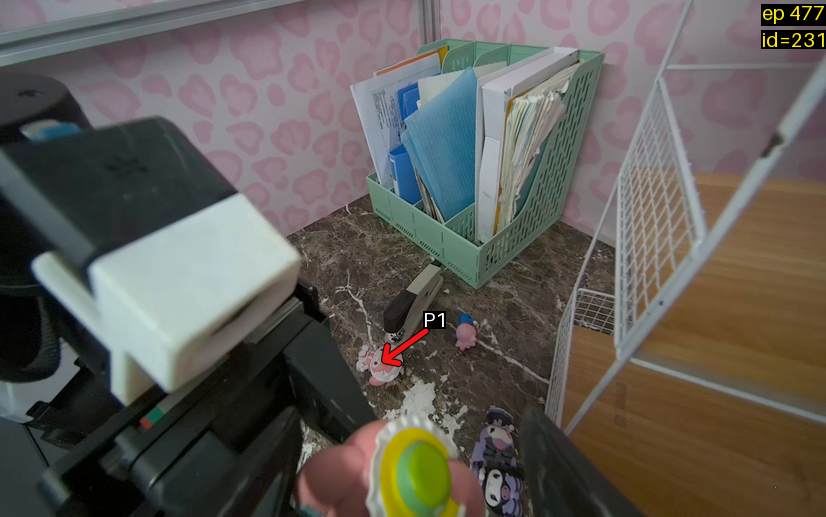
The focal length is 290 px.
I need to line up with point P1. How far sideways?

left: 37 mm

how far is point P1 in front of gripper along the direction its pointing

234 mm

